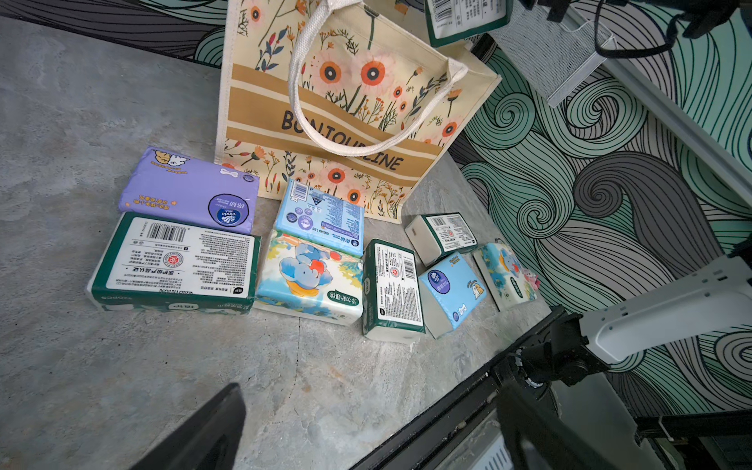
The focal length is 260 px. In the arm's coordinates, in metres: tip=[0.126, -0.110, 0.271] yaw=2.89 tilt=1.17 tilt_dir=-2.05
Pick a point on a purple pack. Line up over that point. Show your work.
Purple pack: at (181, 188)
Spot straight below the gripper: (255, 429)
Error right in the picture ≈ -0.149 m
Error up in the picture ≈ 0.221 m
Picture right, in the arm's axes = (cos(yaw), sin(yaw)) = (cos(2.89), sin(2.89)) = (-0.969, 0.249)
Picture up, in the arm's axes = (-sin(yaw), cos(yaw)) = (-0.249, -0.969)
Move = error right * picture right + error up * picture up = -0.149 * (-0.969, 0.249) + 0.221 * (-0.249, -0.969) = (0.089, -0.251) m
New position = tip + move = (0.126, -0.110) + (0.089, -0.251) = (0.215, -0.361) m
Length of the move = sqrt(0.089^2 + (-0.251)^2) = 0.266 m
Lined up to begin with (within 0.02 m)? 0.266 >= 0.02, so no
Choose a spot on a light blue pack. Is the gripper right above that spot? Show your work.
Light blue pack: at (317, 217)
Spot straight below the gripper: (255, 429)
Error right in the picture ≈ 0.019 m
Error up in the picture ≈ 0.246 m
Picture right, in the arm's axes = (cos(yaw), sin(yaw)) = (cos(2.89), sin(2.89)) = (-0.969, 0.249)
Picture up, in the arm's axes = (-sin(yaw), cos(yaw)) = (-0.249, -0.969)
Move = error right * picture right + error up * picture up = 0.019 * (-0.969, 0.249) + 0.246 * (-0.249, -0.969) = (-0.080, -0.234) m
New position = tip + move = (0.126, -0.110) + (-0.080, -0.234) = (0.046, -0.344) m
Length of the move = sqrt((-0.080)^2 + (-0.234)^2) = 0.247 m
Lined up (within 0.02 m)? 0.247 >= 0.02, so no
